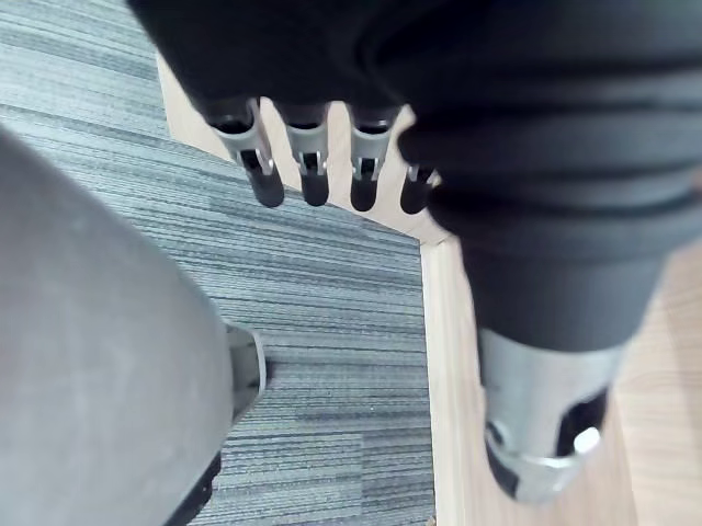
The surface at [270, 228] appears at a camera distance of 0.520 meters.
The estimated depth of the surface at [246, 469] from the camera is 0.417 meters.
Between the surface at [22, 225] and the surface at [304, 401], the one that comes first in depth is the surface at [22, 225].
From where the picture was taken, the surface at [217, 285] is about 0.467 meters away.
The range from the camera to the surface at [275, 281] is 0.498 meters.
Along the camera's viewing axis, the surface at [12, 37] is 0.464 meters out.
